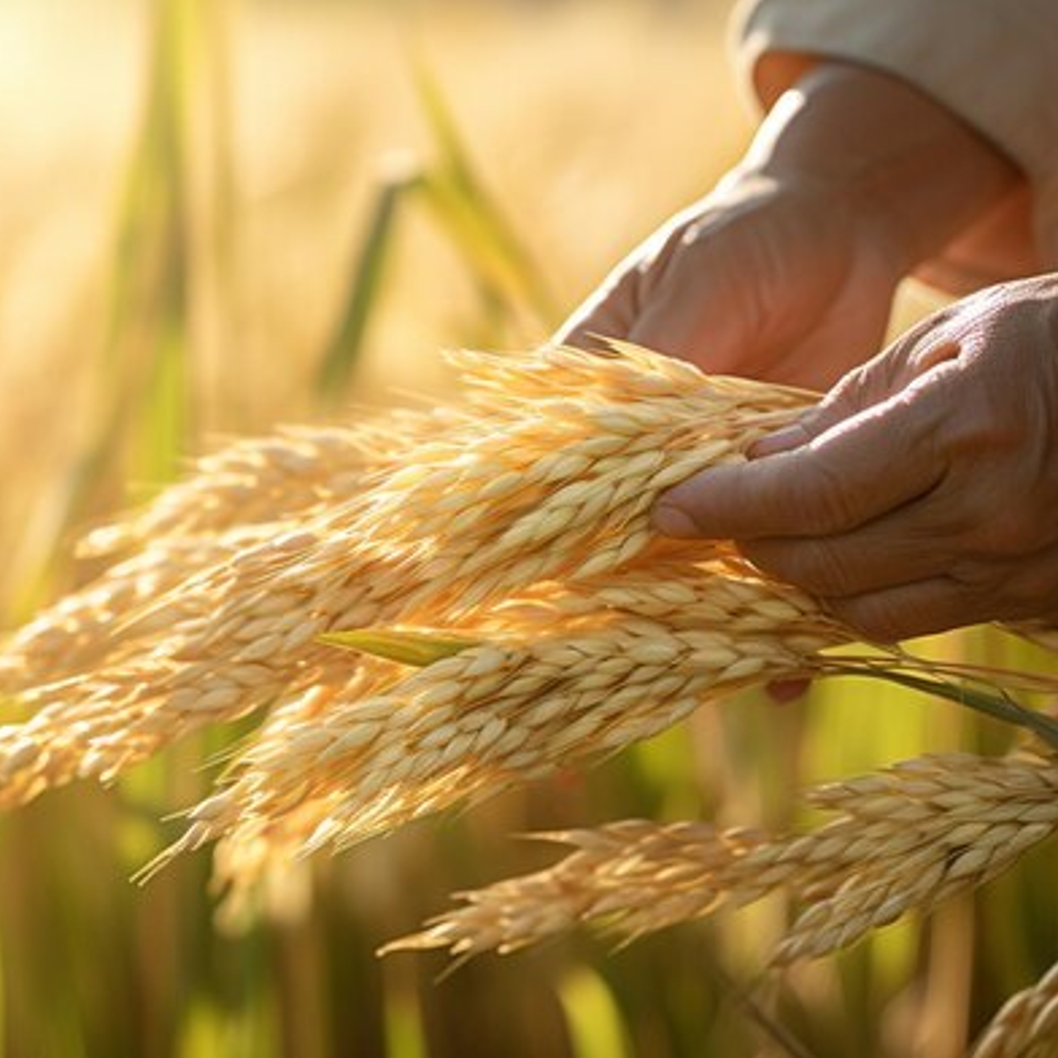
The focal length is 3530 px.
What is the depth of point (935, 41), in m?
1.116
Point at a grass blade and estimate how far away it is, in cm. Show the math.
Position in the image: (365, 282)
Edges: (327, 406), (403, 160)
Size in pixels = √((403 − 327)² + (406 − 160)²) = 257 px
True size ≈ 9.5 cm
Depth = focal length × true size / size in pixels = 3530 × 9.5 / 257 = 130.5 cm
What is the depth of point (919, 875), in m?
0.871
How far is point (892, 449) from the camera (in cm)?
87.8
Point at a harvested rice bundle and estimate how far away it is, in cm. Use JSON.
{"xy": [816, 867], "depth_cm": 87.6}
